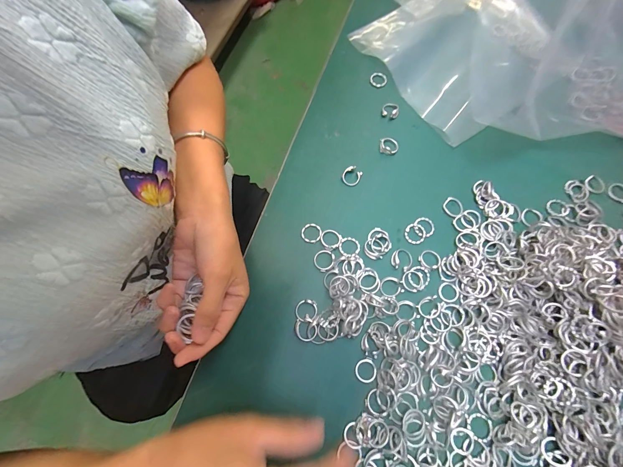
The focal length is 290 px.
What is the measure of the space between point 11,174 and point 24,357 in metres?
0.106

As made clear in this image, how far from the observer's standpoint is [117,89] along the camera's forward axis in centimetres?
18.7

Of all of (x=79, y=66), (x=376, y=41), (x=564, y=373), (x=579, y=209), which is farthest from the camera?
(x=376, y=41)

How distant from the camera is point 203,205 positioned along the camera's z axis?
260mm

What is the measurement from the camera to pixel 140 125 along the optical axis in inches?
7.88

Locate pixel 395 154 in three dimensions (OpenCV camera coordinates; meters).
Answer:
(0.101, -0.094, 0.352)

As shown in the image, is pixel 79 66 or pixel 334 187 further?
pixel 334 187

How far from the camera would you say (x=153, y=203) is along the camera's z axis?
0.217 meters

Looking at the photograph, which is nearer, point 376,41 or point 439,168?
point 439,168

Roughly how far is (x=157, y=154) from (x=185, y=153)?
0.072m

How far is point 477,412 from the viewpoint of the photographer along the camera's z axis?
27.0 centimetres

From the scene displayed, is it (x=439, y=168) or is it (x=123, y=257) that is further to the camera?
(x=439, y=168)

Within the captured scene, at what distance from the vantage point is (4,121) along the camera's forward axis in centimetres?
15.4

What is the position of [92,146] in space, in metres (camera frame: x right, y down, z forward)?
(-0.135, -0.054, 0.180)

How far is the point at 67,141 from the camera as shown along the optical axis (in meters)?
0.173

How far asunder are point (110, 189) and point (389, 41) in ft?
1.224

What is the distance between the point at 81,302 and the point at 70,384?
105.1 cm

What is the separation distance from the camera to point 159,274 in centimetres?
27.9

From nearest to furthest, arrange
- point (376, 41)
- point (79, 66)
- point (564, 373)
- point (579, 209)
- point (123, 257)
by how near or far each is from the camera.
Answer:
point (79, 66) < point (123, 257) < point (564, 373) < point (579, 209) < point (376, 41)

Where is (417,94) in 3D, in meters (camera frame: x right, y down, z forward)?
(0.138, -0.181, 0.381)

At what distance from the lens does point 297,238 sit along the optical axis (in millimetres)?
316

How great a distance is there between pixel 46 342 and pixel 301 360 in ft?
0.632

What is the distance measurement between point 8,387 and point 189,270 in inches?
5.06
